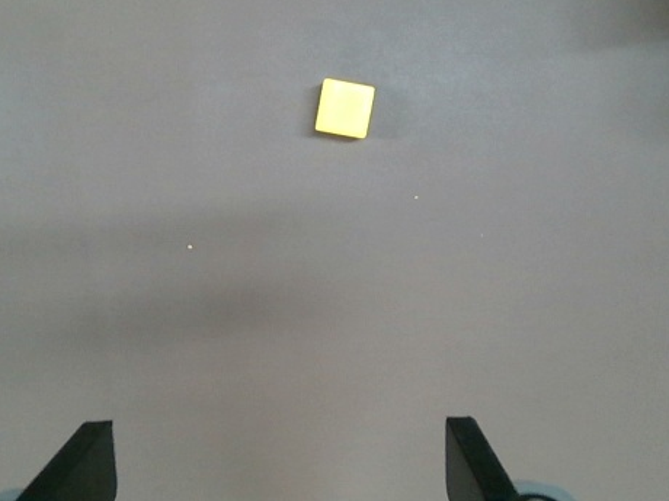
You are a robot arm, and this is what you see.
How much distance separates the camera from pixel [419, 205]?
Around 0.598 m

Depth of pixel [66, 209] from the viewer?
Around 0.587 m

Say how far pixel [66, 209] is from pixel [579, 211].
Around 0.546 m

Which one is less deep in the scene, pixel [73, 19] or pixel [186, 391]?
Pixel [73, 19]

How far away from the viewer does pixel [415, 57] sit?
Around 0.567 m

Please give distance of pixel [73, 19] from pixel [621, 209].
Around 0.603 m

What is the direct line distance between pixel [415, 57] and pixel [186, 391]?
Around 0.438 m

